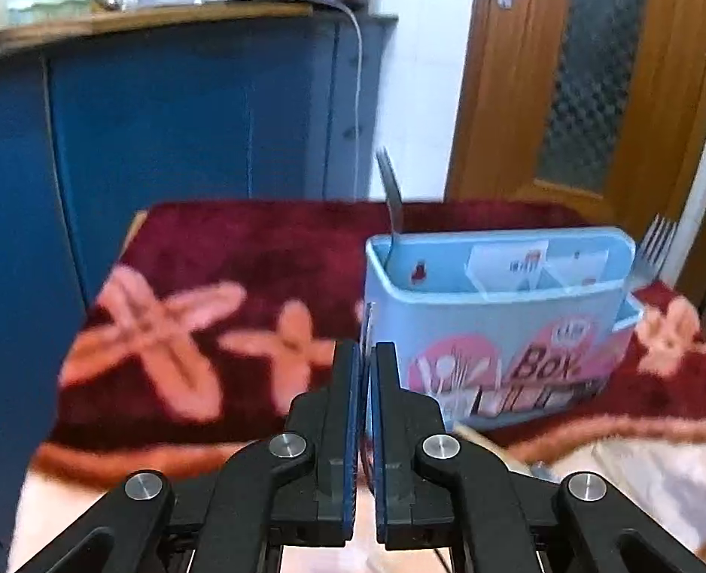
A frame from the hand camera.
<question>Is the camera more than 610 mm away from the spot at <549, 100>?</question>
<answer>Yes.</answer>
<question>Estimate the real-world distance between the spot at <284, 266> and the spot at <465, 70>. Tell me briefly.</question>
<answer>Roughly 1235 mm.</answer>
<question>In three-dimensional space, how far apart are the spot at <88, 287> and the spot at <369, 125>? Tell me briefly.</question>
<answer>roughly 1152 mm</answer>
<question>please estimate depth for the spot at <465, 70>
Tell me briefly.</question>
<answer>Depth: 1355 mm.</answer>
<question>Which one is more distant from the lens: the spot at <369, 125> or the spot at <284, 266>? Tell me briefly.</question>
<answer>The spot at <369, 125> is the farther one.</answer>
